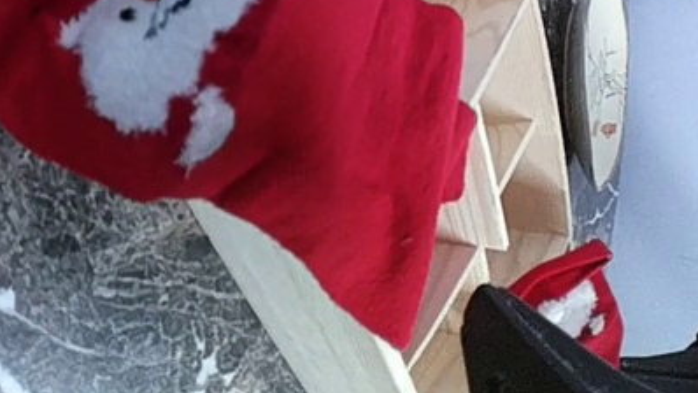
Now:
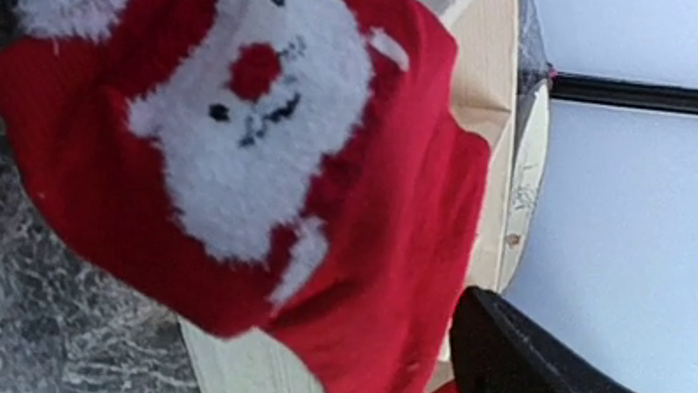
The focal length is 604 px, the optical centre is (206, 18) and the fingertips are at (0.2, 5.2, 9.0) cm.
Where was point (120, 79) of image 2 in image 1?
[55, 7]
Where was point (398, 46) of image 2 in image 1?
out of view
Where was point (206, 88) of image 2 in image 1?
out of view
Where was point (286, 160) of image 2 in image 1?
[181, 42]
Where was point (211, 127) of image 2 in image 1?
[120, 27]
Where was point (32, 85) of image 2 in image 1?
out of view
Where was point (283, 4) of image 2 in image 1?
out of view
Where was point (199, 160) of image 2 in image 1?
[108, 55]
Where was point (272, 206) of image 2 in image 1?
[169, 81]
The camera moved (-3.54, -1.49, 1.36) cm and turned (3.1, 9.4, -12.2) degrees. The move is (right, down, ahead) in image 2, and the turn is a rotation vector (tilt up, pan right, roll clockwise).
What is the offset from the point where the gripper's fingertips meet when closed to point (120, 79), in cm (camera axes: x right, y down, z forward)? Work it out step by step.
In image 1: (55, 7)
Lens distortion: small
Corrected for the turn = (55, 7) rotated by (-3.1, -9.4, 12.2) degrees = (-52, -5)
Disparity in x = -52 - 120 = -172 px
Pixels from centre = -52 - 206 = -258 px
Depth = (focal length * move right - pixels from centre * move ahead) / disparity = (604 * (-3.54) - (-258) * 1.36) / (-172) = (-2138.16 - (-350.88)) / (-172) = -1787.28 / (-172) = 10.4 cm
Right of the camera = (x - centre x) * depth / focal length = (120 - 206) * 10.4 / 604 = -1.5 cm
Down from the camera = (y - centre y) * depth / focal length = (79 - 18) * 10.4 / 604 = 1.1 cm
From the fingertips = (right, down, depth) - fingertips = (-1.5, 1.1, 10.4) - (0.2, 5.2, 9.0) = (-1.7, -4.1, 1.4) cm
Between the fingers? no
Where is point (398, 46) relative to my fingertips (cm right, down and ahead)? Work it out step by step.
In image 1: out of view, so can't triangulate
Depth: about 11.6 cm
Right of the camera = (x - centre x) * depth / focal length = (398 - 206) * 11.6 / 604 = 3.7 cm
Down from the camera = (y - centre y) * depth / focal length = (46 - 18) * 11.6 / 604 = 0.5 cm
From the fingertips = (right, down, depth) - fingertips = (3.7, 0.5, 11.6) - (0.2, 5.2, 9.0) = (3.5, -4.7, 2.6) cm
Between the fingers? no
